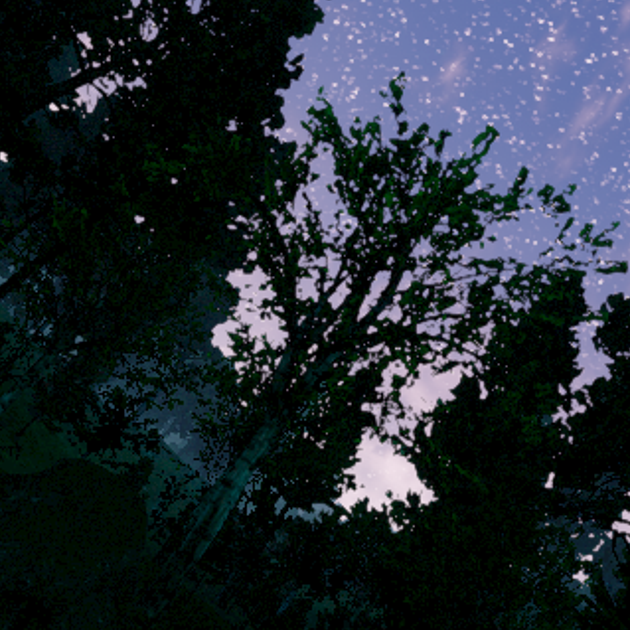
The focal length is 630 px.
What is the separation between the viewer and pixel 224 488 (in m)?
22.5

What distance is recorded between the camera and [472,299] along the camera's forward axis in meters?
28.8

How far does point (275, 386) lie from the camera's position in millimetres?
24129

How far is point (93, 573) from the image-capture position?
1693cm

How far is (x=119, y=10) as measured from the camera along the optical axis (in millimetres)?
39391
